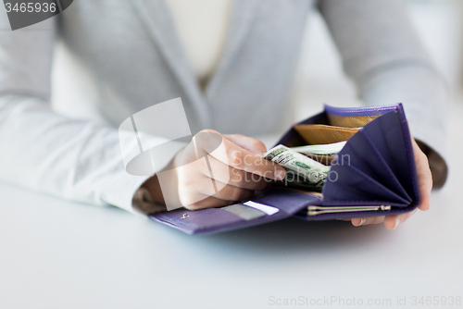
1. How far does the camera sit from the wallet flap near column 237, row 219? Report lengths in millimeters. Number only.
396
